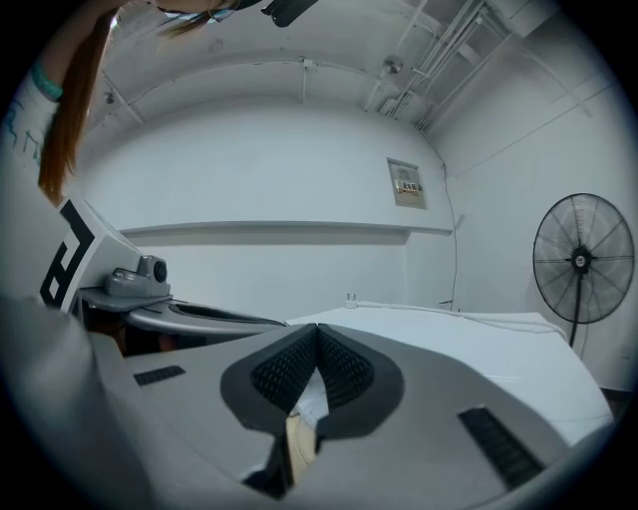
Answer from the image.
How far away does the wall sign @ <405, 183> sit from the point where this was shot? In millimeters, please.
It's 1378 millimeters away.
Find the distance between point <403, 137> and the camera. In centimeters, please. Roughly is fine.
Close to 145 centimeters.
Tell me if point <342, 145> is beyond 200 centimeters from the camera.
No.
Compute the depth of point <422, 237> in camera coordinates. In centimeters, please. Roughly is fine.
Looks like 134 centimeters.
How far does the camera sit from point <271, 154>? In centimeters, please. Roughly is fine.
113 centimeters, roughly.
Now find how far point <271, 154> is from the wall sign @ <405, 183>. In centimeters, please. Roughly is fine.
roughly 133 centimeters
